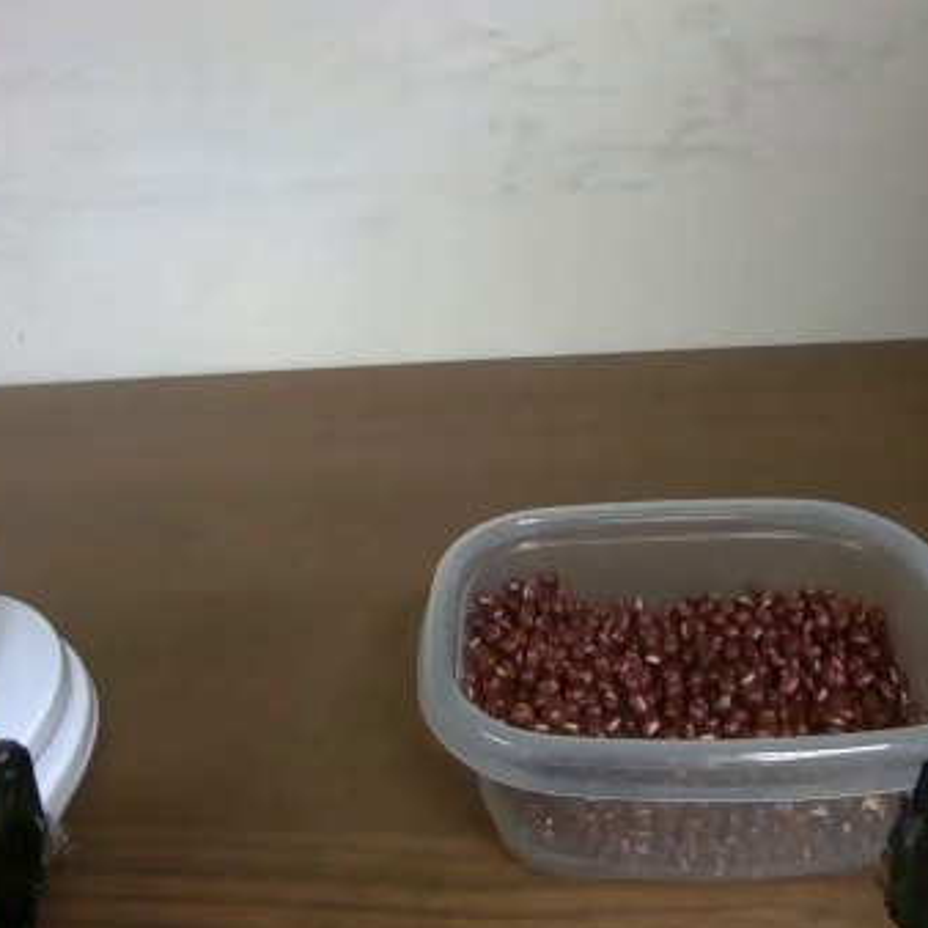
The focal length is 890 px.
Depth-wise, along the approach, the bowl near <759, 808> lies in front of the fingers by one hundred four millimetres.
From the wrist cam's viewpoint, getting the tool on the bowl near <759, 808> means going down.
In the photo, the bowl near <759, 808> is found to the right of the gripper.
